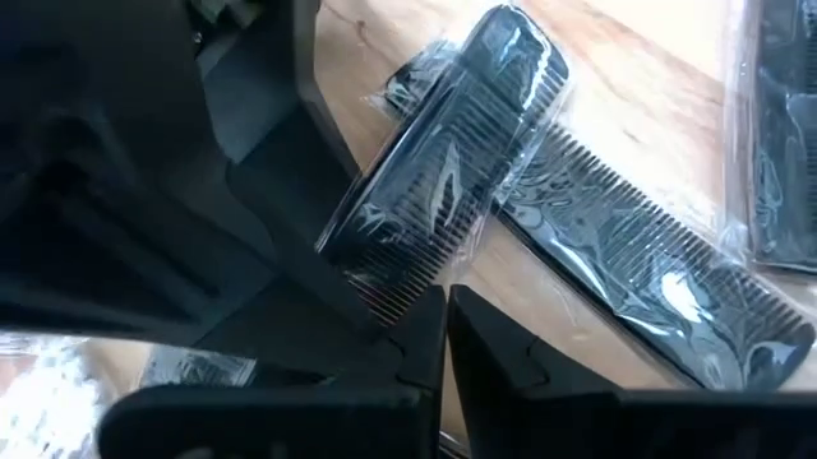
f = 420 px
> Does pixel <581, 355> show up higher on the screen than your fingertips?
no
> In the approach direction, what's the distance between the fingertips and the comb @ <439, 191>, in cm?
2.4 centimeters
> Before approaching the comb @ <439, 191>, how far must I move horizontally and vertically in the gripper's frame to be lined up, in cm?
left by 0.1 centimeters; up by 2.3 centimeters
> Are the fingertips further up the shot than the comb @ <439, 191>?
no
